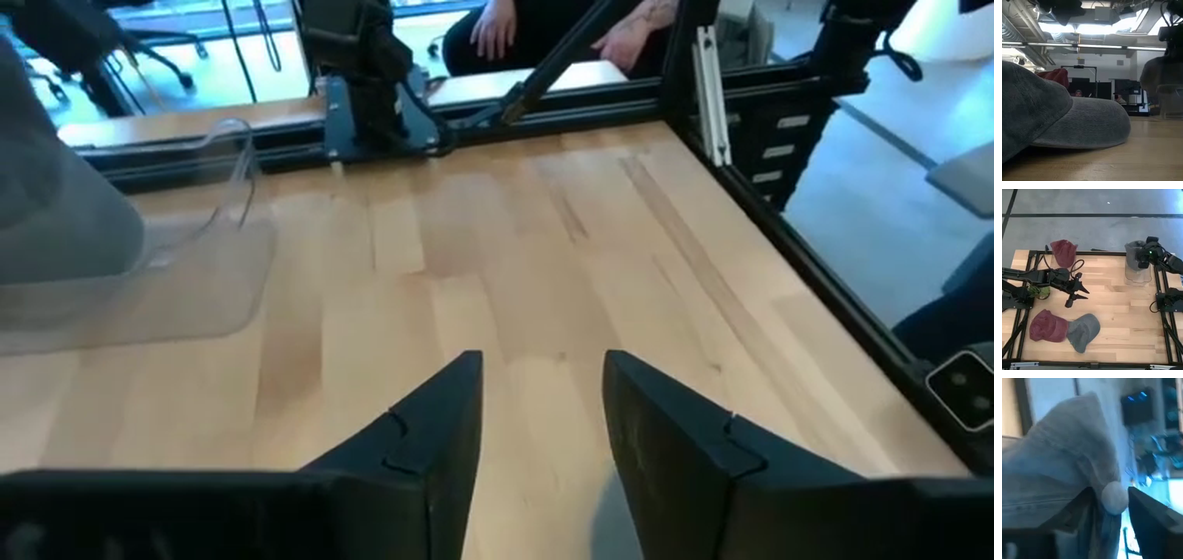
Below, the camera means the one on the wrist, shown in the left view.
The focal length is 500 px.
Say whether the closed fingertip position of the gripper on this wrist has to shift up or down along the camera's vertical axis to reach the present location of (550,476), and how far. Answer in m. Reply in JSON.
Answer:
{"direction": "down", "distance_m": 0.107}

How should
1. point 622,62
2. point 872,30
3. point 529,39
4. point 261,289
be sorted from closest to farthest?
point 261,289 → point 872,30 → point 622,62 → point 529,39

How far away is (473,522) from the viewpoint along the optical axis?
0.312 m

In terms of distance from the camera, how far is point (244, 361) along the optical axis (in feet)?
1.299

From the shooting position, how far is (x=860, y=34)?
611 millimetres

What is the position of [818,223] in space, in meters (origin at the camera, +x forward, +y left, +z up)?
(1.460, -0.925, 0.181)

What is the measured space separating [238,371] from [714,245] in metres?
0.432

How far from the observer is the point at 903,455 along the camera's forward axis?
13.36 inches

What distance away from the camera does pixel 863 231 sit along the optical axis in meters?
1.430

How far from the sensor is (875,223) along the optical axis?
1454mm

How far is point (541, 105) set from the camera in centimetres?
62.1

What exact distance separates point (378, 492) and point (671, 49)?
0.645 metres

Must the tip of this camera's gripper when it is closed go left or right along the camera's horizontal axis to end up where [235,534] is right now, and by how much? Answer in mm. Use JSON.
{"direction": "left", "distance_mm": 30}

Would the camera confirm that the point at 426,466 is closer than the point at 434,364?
Yes

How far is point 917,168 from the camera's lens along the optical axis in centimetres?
163.1

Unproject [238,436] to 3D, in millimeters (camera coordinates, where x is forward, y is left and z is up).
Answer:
(353, 186, -107)

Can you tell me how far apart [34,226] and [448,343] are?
0.320 metres

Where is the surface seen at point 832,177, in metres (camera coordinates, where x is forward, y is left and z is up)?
(1.601, -1.060, 0.343)

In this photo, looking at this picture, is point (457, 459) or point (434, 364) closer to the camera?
point (457, 459)

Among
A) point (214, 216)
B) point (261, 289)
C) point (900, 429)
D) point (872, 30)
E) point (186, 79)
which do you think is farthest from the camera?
point (186, 79)

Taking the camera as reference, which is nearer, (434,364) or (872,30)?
(434,364)

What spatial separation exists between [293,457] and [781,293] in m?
0.416

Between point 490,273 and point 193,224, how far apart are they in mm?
310

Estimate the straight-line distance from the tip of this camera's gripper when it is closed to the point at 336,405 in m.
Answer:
0.299

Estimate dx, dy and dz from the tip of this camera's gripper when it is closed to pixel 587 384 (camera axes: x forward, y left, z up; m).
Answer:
(0.270, -0.054, -0.055)

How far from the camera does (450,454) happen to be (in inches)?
2.88

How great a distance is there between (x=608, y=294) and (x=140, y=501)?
0.420 meters
